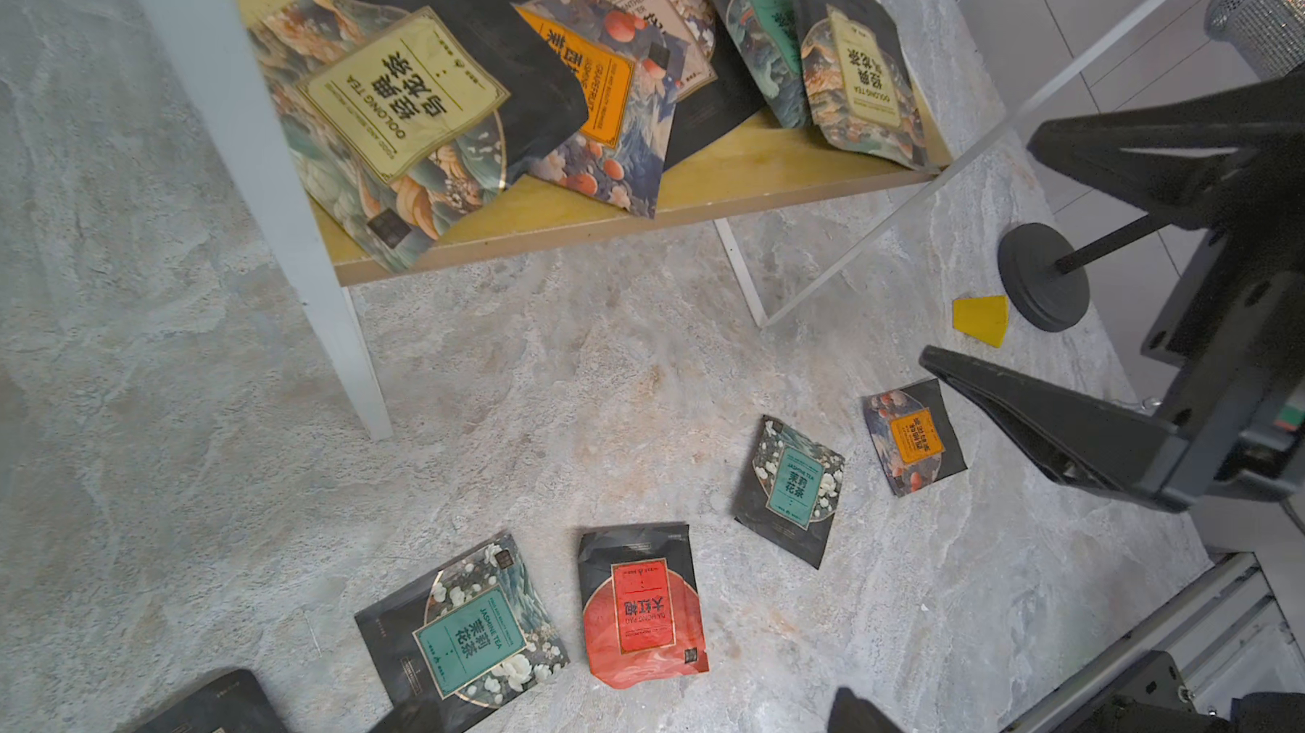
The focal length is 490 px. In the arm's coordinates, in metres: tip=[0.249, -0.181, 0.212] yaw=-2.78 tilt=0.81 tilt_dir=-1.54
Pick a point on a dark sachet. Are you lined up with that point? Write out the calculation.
Dark sachet: pixel (791, 474)
Spot straight below the gripper: (525, 636)
Offset right in the image ≈ 0.182 m
Offset up in the image ≈ 0.098 m
Image right, in the arm's axes = (cos(yaw), sin(yaw)) = (cos(-2.78), sin(-2.78)) = (-0.935, -0.354)
Image up, in the arm's axes = (-sin(yaw), cos(yaw)) = (0.354, -0.935)
Move = offset right × image right + offset up × image up = 0.182 × (-0.935, -0.354) + 0.098 × (0.354, -0.935) = (-0.135, -0.156) m
Goal = tip + move = (0.249, -0.181) + (-0.135, -0.156) = (0.114, -0.337) m
Distance to move = √((-0.135)² + (-0.156)²) = 0.206 m
Lined up (within 0.02 m)? 0.206 ≥ 0.02, so no
